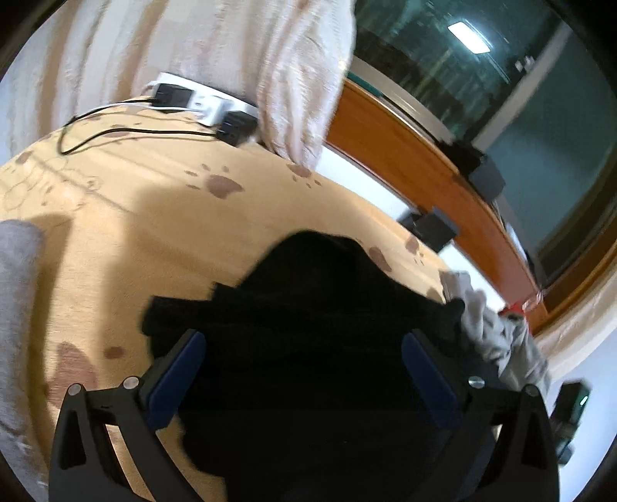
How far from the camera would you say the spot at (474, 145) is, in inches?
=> 14.5 inches
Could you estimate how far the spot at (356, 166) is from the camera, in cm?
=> 37.3 centimeters
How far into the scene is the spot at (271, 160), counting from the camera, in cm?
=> 32.1 centimeters
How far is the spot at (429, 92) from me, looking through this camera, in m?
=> 1.266 meters
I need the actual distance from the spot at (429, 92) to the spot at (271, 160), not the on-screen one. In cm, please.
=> 179.3 centimeters
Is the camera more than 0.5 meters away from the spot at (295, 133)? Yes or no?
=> no
